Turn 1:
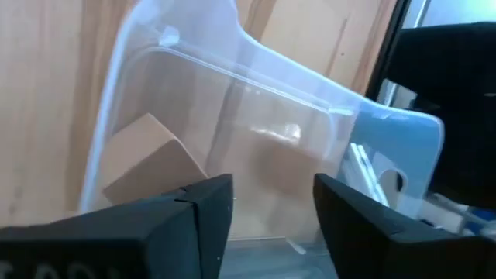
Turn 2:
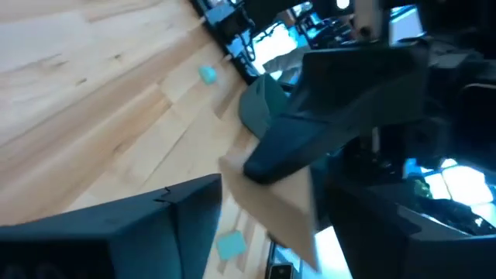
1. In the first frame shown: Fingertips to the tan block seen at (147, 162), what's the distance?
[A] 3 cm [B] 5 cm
B
